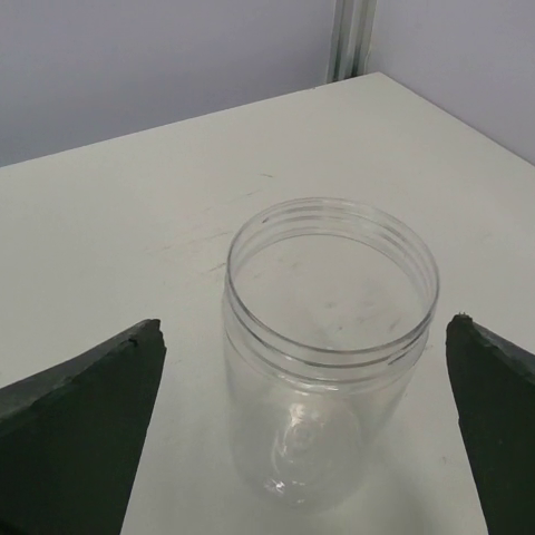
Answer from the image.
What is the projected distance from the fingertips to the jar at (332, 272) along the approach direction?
Around 4 in forward.

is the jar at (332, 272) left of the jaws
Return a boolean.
False

